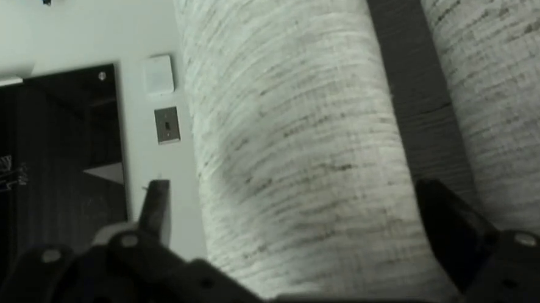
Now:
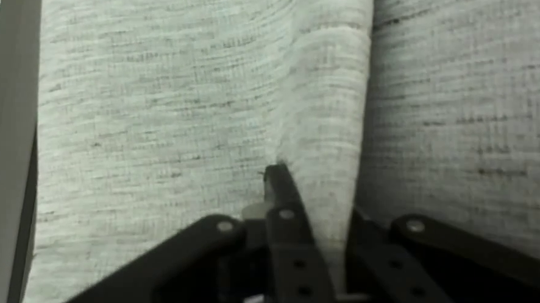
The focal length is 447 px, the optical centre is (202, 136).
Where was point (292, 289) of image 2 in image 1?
on the gripper
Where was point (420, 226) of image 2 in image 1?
on the gripper
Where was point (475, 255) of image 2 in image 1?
on the gripper
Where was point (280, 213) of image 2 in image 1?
on the gripper
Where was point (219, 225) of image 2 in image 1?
on the gripper
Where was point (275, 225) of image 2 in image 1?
on the gripper
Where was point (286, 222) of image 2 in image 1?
on the gripper
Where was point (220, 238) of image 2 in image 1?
on the gripper
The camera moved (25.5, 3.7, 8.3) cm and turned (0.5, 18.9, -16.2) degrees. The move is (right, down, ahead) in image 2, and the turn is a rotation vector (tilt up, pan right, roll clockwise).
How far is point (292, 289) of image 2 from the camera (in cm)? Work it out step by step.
In image 1: it moves with the camera, so can't triangulate
Depth ≈ 8.9 cm
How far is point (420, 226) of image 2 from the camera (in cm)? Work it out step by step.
In image 1: it moves with the camera, so can't triangulate
Depth ≈ 11.8 cm
